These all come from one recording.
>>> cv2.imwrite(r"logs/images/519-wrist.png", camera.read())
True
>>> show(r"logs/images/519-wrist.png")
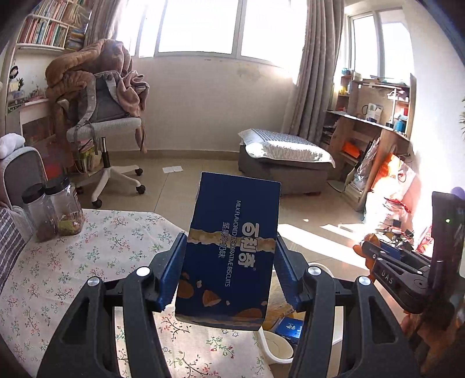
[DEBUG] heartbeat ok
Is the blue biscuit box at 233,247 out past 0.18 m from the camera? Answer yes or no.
No
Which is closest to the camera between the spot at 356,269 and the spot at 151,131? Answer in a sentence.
It's the spot at 356,269.
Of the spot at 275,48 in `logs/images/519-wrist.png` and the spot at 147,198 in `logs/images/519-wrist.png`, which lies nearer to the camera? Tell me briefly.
The spot at 147,198 in `logs/images/519-wrist.png`.
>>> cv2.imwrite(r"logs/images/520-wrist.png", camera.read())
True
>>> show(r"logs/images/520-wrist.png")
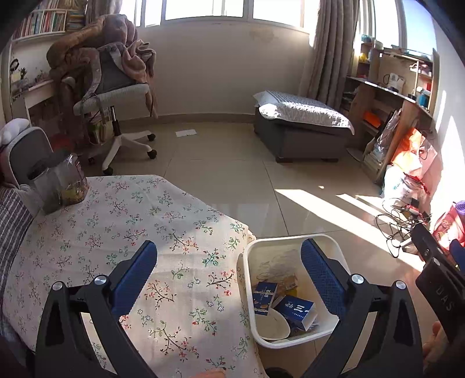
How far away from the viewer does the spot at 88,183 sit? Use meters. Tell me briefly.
Close to 0.47 m.
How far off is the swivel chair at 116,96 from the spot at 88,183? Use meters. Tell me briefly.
Roughly 0.56 m in a straight line.
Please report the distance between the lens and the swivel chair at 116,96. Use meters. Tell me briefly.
Maybe 0.72 m.
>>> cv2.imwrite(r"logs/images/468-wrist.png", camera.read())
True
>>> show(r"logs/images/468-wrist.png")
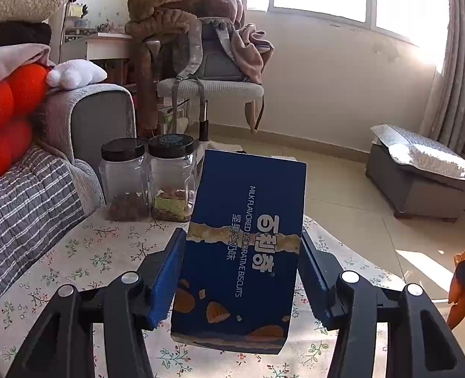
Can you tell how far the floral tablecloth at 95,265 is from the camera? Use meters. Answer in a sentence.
I'd estimate 0.34 m.
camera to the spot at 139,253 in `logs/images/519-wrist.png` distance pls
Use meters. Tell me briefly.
0.38 m or so.
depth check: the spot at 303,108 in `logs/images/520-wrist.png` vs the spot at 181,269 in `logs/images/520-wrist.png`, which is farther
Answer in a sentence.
It's the spot at 303,108 in `logs/images/520-wrist.png`.
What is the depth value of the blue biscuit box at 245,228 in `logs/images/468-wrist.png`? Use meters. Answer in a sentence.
I'd say 0.11 m.
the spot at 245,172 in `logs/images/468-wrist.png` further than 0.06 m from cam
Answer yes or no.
Yes
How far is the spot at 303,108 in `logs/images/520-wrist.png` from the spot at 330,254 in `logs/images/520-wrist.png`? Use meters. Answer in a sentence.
It's about 0.88 m.
